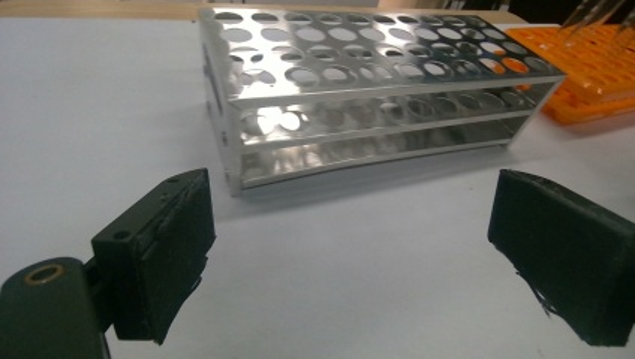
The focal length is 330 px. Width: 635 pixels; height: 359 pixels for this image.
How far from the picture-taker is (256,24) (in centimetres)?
20.6

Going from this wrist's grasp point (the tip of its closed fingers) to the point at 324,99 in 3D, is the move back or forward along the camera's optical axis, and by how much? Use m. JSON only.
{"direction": "forward", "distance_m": 0.060}

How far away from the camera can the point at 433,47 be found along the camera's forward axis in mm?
225

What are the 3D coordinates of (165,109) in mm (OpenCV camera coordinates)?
(-117, -54, 250)

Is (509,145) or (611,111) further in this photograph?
(611,111)

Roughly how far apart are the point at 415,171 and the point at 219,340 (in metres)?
0.176

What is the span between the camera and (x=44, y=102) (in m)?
0.235

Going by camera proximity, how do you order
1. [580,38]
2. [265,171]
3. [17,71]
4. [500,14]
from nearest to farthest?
[265,171]
[17,71]
[580,38]
[500,14]

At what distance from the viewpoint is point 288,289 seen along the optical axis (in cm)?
17.0

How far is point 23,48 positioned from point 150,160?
18.0cm

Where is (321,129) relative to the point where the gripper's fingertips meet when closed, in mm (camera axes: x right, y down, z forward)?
(-8, -32, 81)

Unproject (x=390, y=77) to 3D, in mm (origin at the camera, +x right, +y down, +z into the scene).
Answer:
(43, -60, 190)

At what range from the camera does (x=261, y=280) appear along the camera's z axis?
17.1cm

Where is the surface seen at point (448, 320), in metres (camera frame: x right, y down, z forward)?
(0.070, 0.075, 0.172)

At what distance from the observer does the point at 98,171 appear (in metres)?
0.201

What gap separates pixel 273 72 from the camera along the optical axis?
172mm

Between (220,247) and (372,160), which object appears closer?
(220,247)

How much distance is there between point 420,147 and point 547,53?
208 millimetres

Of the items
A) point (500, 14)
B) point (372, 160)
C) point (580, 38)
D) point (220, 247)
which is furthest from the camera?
point (500, 14)

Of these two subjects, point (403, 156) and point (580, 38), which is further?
point (580, 38)

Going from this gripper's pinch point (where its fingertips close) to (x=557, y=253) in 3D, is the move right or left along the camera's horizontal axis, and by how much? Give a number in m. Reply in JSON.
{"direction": "right", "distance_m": 0.047}

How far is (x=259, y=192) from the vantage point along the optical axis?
210 millimetres

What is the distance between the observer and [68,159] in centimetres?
20.4

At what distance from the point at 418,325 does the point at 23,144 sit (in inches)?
10.33

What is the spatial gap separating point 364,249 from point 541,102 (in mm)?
188

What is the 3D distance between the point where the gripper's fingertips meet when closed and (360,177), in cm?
12.5

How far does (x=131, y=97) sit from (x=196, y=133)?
0.220 feet
